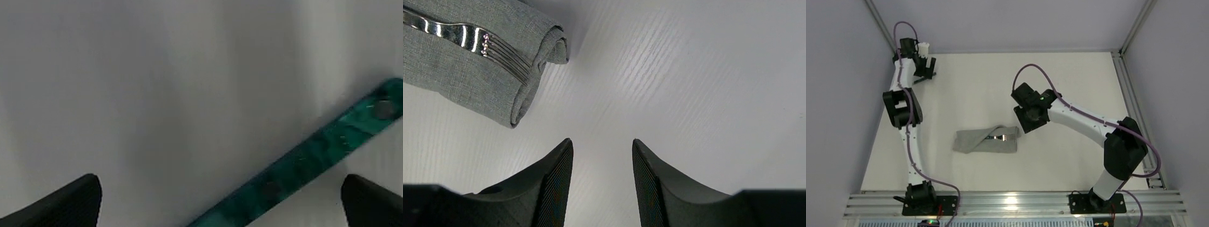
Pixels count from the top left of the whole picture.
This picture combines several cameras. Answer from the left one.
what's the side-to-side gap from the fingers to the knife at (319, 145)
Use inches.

Estimate: 1.3 in to the right.

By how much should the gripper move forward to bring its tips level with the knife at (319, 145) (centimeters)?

Roughly 1.0 cm.

